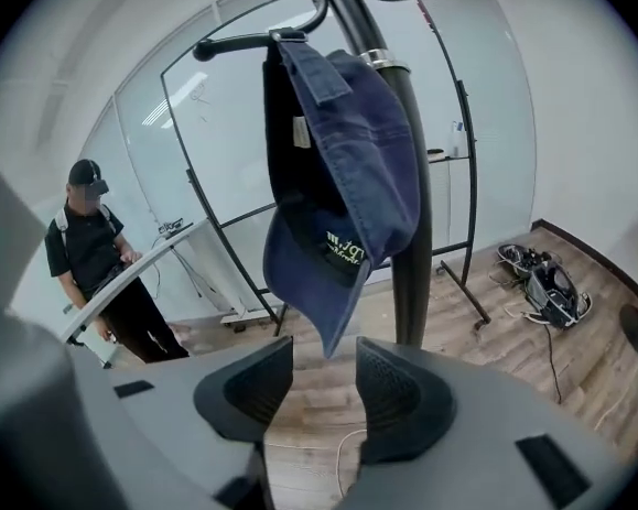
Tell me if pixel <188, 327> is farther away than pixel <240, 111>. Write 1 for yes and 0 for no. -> 1
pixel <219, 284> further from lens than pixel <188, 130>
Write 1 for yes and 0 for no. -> 1
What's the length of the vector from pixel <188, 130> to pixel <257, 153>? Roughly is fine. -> ~0.36 m
